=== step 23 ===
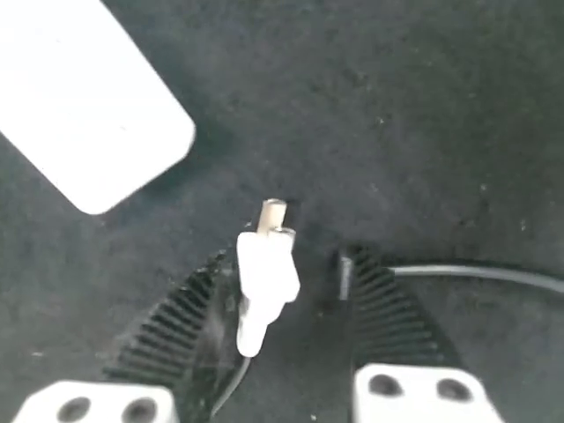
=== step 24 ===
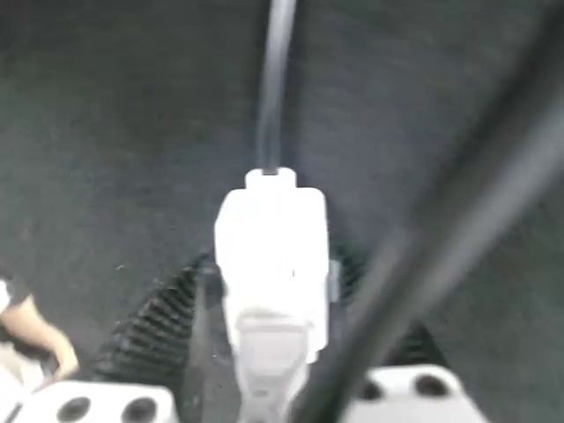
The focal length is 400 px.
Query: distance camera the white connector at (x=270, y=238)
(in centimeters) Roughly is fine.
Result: 11
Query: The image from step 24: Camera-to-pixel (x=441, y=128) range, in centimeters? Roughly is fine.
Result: 10
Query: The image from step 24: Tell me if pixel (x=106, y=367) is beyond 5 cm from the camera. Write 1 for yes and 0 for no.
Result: 1
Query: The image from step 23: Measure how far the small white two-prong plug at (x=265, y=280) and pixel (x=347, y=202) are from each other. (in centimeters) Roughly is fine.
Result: 3
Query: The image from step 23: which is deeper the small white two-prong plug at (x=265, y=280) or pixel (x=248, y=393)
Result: pixel (x=248, y=393)
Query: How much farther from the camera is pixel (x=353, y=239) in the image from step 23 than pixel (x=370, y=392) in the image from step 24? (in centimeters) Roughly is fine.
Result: 4
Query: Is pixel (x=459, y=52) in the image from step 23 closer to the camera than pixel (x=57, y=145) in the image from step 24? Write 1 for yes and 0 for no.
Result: 1
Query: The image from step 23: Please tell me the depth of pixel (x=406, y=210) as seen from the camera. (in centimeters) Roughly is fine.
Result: 12
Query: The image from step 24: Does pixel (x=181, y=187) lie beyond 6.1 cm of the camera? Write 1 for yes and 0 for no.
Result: 1
